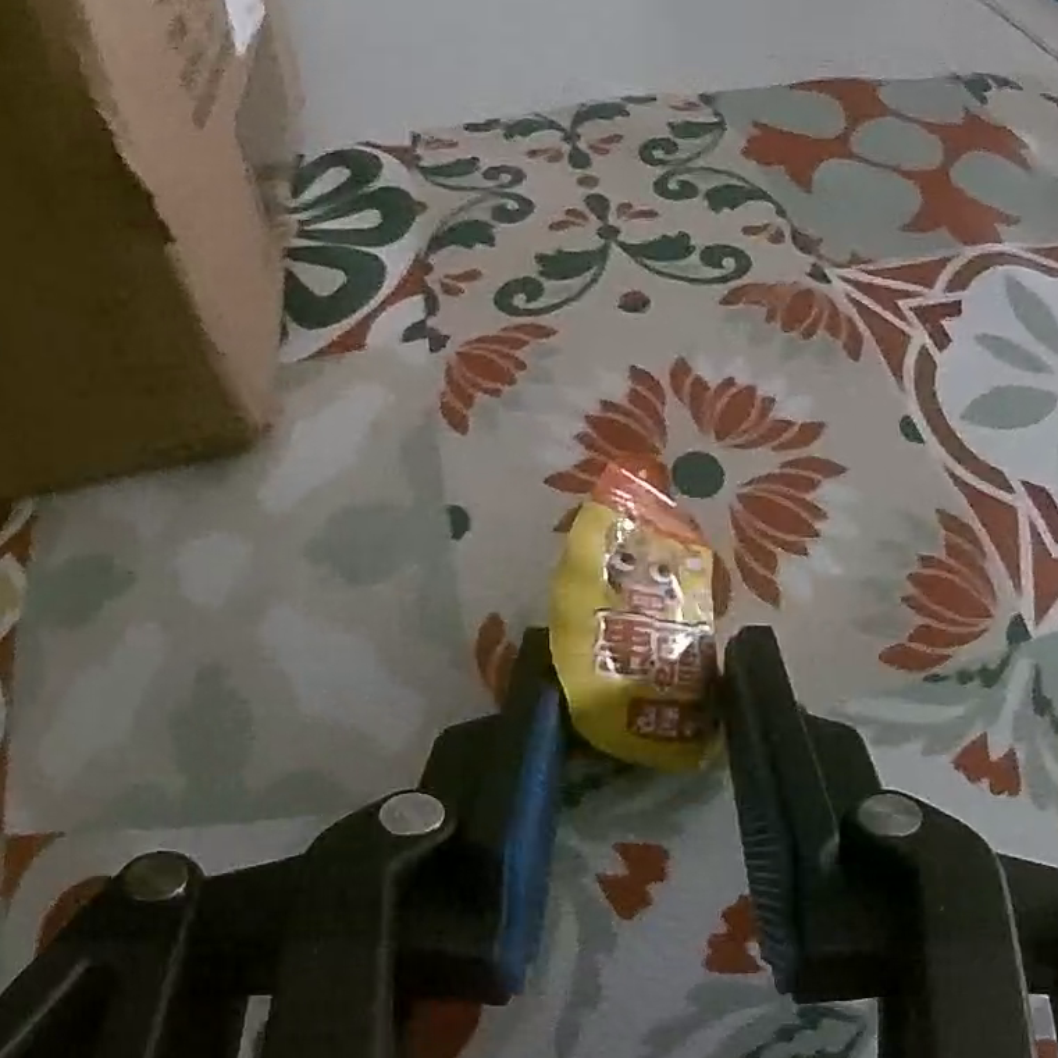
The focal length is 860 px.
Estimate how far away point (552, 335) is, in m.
0.179
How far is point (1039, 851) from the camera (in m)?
0.109
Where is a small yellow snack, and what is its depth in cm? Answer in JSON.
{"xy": [630, 595], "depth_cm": 10.9}
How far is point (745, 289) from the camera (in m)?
0.189
